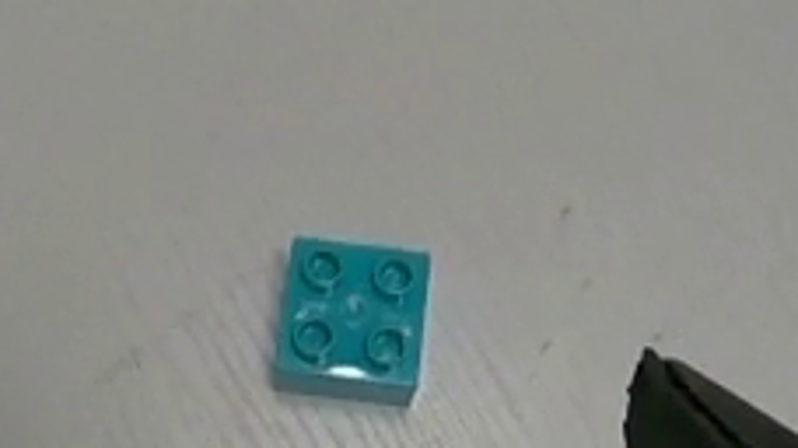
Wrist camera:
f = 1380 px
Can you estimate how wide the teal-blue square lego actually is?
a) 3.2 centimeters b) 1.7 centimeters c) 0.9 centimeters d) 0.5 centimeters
a
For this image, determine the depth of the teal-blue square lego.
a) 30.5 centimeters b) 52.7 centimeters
a
